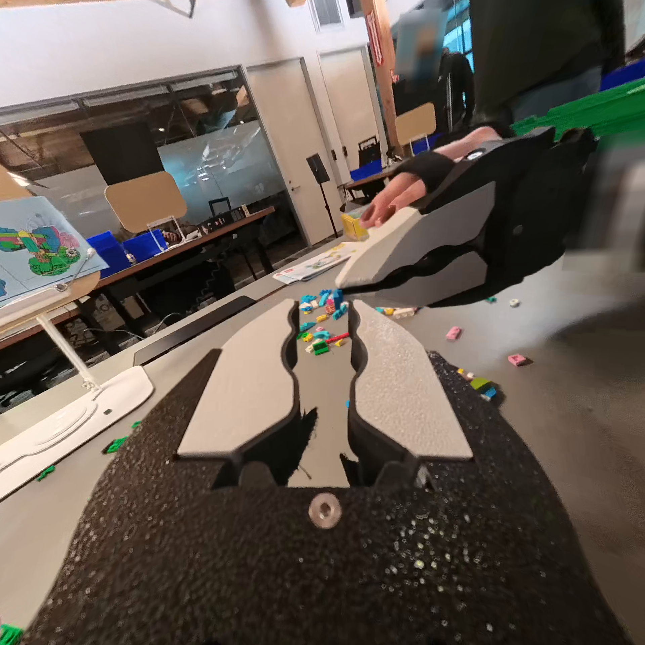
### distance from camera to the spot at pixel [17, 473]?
31.2cm.

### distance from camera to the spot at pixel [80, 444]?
32.1cm.

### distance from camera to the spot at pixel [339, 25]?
392.8cm.

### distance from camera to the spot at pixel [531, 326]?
23.7cm.

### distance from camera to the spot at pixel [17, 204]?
37.5cm.

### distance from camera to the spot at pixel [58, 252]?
39.0cm.

